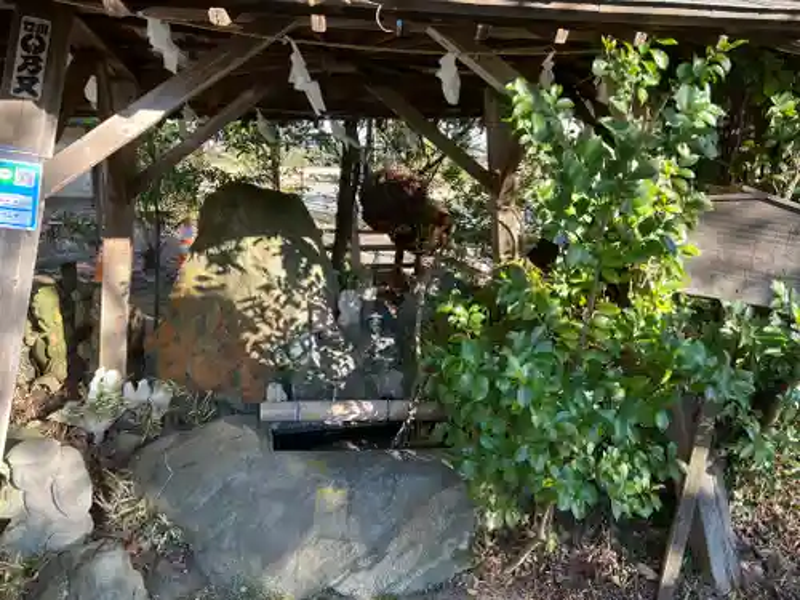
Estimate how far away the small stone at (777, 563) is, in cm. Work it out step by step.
Edges: (767, 554), (788, 571)
True size ≈ 13.3 cm
Size in the image = √((788 - 767)² + (571 - 554)²) = 27 px
Focal length ≈ 670 px
Depth = focal length · true size / size in the image = 670 · 13.3 / 27 = 330.0 cm
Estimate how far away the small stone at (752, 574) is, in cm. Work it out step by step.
Edges: (741, 573), (764, 573)
True size ≈ 10.9 cm
Size in the image = 764 - 741 = 23 px
Depth = focal length · true size / size in the image = 670 · 10.9 / 23 = 317.5 cm
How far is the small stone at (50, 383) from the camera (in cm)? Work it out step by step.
Edges: (37, 376), (61, 389)
True size ≈ 17.7 cm
Size in the image = √((61 - 37)² + (389 - 376)²) = 27 px
Depth = focal length · true size / size in the image = 670 · 17.7 / 27 = 439.2 cm
